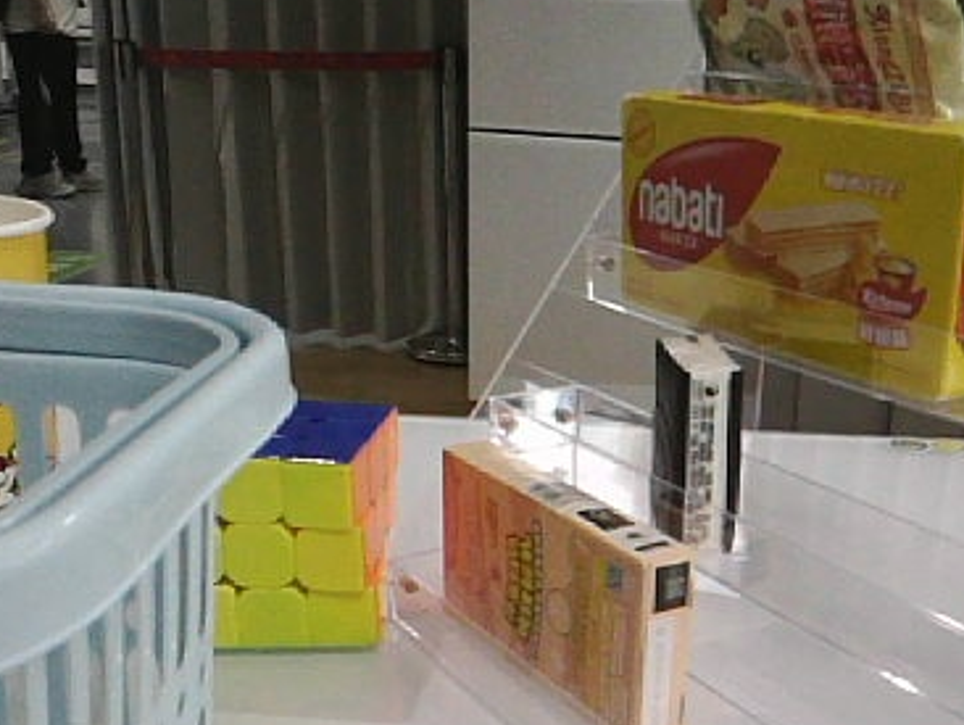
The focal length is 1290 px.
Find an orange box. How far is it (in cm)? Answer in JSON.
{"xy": [852, 241], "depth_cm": 47.3}
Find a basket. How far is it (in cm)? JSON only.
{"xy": [25, 623], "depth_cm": 20.6}
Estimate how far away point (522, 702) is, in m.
0.537
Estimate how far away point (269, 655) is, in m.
0.573
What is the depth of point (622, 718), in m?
0.496
